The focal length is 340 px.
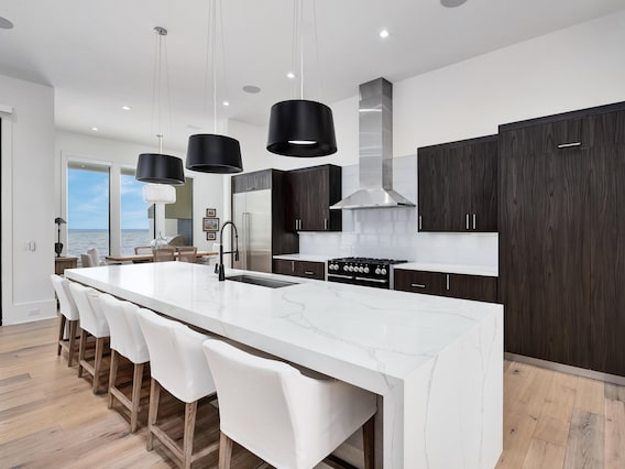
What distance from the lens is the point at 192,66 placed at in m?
4.20

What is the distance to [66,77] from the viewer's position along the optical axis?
446 centimetres

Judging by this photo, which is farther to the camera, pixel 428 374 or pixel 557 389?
pixel 557 389

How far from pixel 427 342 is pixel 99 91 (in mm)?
5662

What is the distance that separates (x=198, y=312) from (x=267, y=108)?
4528 millimetres

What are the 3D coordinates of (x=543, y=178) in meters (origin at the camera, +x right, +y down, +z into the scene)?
(2.04, -0.49, 3.05)

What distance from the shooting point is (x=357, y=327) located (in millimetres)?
1486

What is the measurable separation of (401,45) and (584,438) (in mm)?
3692

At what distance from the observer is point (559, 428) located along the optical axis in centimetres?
216

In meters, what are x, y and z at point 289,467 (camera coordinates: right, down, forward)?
(-0.08, 0.80, 1.17)

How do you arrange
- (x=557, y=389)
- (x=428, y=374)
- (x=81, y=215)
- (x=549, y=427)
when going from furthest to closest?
1. (x=81, y=215)
2. (x=557, y=389)
3. (x=549, y=427)
4. (x=428, y=374)

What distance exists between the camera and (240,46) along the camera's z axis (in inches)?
147

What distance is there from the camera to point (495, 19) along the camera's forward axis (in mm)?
3242

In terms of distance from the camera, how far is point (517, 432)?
2.13 meters

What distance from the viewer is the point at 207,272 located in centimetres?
332

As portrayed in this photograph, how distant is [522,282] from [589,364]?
2.60 feet

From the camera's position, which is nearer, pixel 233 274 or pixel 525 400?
pixel 525 400

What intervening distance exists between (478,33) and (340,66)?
1.49 m

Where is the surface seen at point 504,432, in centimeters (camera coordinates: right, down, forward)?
(119, 122, 213)

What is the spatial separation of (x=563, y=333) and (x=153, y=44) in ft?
16.0

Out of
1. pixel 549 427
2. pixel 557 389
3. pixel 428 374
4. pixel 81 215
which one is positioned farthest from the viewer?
pixel 81 215

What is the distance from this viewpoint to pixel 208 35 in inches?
139

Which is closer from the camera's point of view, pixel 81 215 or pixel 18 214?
pixel 18 214
